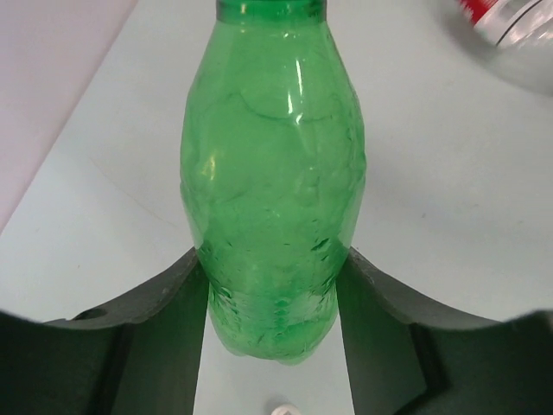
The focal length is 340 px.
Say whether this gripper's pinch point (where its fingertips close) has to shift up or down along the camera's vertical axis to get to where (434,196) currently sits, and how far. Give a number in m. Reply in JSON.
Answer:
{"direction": "up", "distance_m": 0.029}

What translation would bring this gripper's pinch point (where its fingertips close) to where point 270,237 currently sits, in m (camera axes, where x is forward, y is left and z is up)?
(-0.058, 0.001, 0.010)

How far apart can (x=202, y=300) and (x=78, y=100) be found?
568 millimetres

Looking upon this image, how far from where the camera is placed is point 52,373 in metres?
0.048

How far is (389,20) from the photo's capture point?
344mm

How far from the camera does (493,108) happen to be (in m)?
0.287

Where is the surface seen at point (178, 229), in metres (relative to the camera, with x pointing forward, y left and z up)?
(0.407, 0.122, -0.023)

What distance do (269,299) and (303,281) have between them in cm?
1.3

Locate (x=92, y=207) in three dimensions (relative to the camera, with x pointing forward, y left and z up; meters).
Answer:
(0.483, 0.269, 0.004)

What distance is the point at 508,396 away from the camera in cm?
4.4

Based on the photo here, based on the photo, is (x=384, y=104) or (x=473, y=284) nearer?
(x=473, y=284)

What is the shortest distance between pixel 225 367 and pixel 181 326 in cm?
28.0

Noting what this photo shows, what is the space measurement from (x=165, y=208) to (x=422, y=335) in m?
0.400

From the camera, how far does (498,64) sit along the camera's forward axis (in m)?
0.291

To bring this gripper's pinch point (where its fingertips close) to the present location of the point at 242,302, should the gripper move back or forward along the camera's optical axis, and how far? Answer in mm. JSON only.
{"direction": "back", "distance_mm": 37}

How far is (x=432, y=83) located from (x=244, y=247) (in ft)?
0.971

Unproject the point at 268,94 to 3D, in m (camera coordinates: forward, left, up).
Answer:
(0.074, 0.002, 0.025)

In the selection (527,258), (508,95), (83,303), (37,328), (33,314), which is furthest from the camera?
(33,314)

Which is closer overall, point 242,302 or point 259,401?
point 242,302

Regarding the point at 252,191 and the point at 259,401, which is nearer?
the point at 252,191

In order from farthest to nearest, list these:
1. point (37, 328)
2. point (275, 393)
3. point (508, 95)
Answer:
point (275, 393)
point (508, 95)
point (37, 328)

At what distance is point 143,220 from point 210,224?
0.378 m

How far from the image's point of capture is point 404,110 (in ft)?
1.046

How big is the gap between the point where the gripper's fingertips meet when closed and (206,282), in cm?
3.4

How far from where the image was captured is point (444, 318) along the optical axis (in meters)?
0.071

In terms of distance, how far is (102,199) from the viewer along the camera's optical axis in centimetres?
47.7

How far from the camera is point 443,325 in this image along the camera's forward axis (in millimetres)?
64
